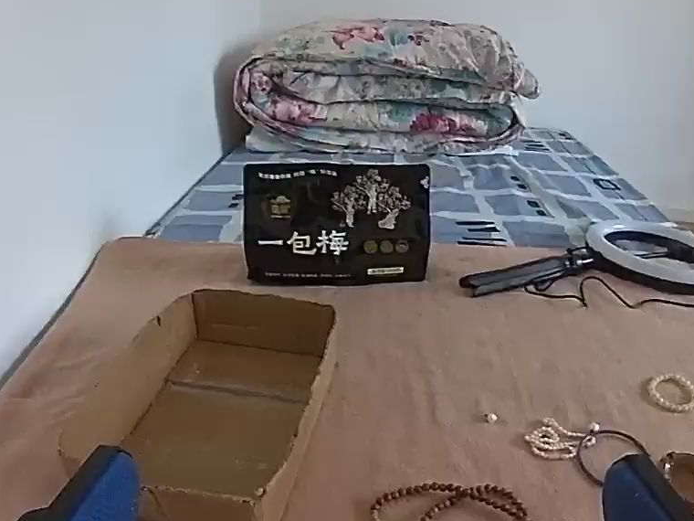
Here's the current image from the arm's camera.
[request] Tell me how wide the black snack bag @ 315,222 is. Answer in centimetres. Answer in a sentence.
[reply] The real-world width of the black snack bag @ 315,222 is close to 15.1 cm.
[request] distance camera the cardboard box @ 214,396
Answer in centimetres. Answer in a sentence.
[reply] The cardboard box @ 214,396 has a depth from the camera of 51.5 cm.
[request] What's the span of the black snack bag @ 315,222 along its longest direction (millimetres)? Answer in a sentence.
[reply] The maximum extent of the black snack bag @ 315,222 is roughly 235 mm.
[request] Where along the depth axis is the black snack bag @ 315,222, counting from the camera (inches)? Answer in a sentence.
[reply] The distance from the camera to the black snack bag @ 315,222 is 27.5 in.
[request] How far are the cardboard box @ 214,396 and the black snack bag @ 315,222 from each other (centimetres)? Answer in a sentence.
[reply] The cardboard box @ 214,396 and the black snack bag @ 315,222 are 27.3 cm apart.
